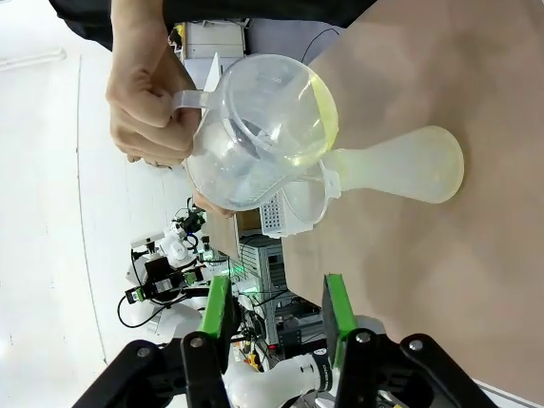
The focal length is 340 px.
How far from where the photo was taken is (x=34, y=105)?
3880mm

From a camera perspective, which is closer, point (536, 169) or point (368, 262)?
point (536, 169)

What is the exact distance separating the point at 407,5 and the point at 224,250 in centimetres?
193.9

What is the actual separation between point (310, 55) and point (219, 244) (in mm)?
1621

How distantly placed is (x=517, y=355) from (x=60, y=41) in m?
5.584

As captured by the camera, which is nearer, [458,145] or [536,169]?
[536,169]

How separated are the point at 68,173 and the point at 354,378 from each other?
480.7cm

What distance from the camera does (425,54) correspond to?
1.396 feet

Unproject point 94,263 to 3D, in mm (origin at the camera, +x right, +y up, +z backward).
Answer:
(-2305, -784, -4044)

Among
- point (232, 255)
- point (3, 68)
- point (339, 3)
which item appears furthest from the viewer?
point (3, 68)

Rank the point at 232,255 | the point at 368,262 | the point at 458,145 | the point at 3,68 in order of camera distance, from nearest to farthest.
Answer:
the point at 458,145
the point at 368,262
the point at 232,255
the point at 3,68

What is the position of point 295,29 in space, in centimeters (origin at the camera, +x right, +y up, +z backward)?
(20.7, 151.0, -273.7)

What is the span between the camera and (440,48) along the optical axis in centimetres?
39.7

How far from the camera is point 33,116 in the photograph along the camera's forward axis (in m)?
3.869

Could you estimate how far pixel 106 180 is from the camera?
13.865 ft

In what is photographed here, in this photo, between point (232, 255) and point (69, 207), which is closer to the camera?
point (232, 255)

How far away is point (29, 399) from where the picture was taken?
10.950 ft

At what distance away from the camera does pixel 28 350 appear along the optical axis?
3.479m

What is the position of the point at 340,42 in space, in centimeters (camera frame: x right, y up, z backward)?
(13.9, 32.2, -62.9)

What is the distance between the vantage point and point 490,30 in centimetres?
31.2

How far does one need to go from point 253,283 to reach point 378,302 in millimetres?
1459

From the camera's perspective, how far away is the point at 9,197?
3.632 m

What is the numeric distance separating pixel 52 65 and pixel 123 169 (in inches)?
78.28
